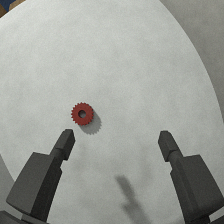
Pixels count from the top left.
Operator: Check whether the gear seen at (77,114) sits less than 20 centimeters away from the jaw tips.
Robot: Yes.
